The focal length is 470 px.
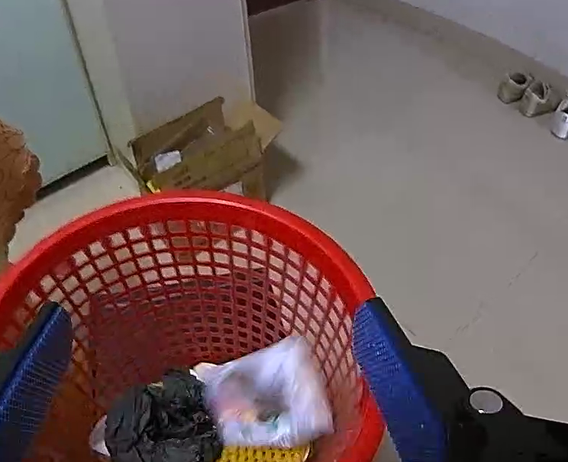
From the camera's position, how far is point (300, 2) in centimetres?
209.6

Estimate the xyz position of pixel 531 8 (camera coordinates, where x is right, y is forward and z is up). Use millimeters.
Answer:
(953, 1427, 780)

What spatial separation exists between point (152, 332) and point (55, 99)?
986mm

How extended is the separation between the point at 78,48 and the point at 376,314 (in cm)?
114.2

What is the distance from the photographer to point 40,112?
3.451 ft

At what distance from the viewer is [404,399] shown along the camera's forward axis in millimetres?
89

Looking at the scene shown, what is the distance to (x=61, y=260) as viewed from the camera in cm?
24.6

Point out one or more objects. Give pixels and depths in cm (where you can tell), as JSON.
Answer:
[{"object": "red mesh basket", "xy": [156, 223]}, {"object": "black crumpled bag", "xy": [167, 434], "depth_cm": 22.9}, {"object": "cat-print wrapper", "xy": [270, 394]}]

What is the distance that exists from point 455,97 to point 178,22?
102.2cm

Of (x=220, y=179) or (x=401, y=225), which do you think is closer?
(x=220, y=179)

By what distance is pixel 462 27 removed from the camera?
1.706m

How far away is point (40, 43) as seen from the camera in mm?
941

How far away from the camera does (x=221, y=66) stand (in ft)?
3.354

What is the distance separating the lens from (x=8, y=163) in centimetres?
55.2

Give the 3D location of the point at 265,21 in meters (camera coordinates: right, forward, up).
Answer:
(-0.064, 1.955, 0.933)

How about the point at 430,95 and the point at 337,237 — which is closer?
the point at 337,237

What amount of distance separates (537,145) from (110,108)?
126.4cm

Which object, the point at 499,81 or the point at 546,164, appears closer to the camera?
the point at 546,164
